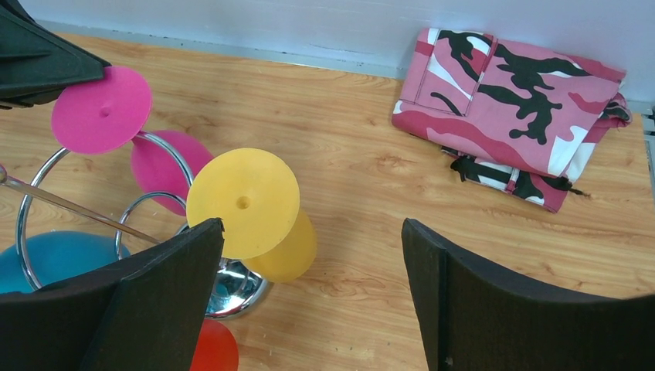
[request] Along the approach direction, how far must the gripper still advance to reach the pink camouflage cloth at 508,100 in cm?
[reply] 27.7 cm
[request] How far to the side of the end effector does the pink camouflage cloth at 508,100 lie in cm?
[reply] Right 24.3 cm
